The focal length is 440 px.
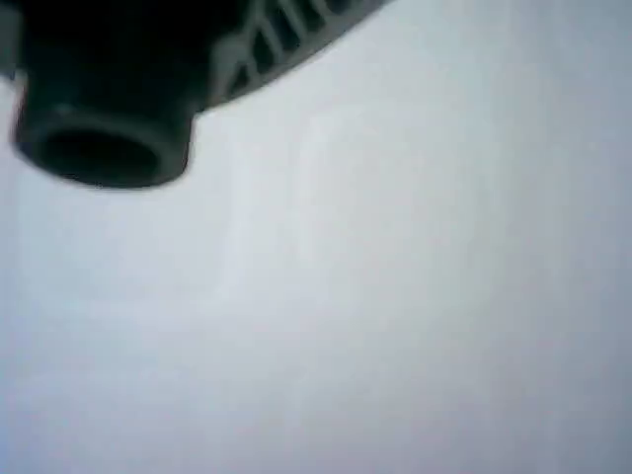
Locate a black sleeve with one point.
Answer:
(99,132)

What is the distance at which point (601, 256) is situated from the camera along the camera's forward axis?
27.0 centimetres

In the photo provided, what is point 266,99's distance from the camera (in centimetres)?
25.3

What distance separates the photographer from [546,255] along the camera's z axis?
0.27m

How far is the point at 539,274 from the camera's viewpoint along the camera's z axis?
10.57 inches

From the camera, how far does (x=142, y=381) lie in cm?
26.4

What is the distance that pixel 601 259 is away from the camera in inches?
10.62
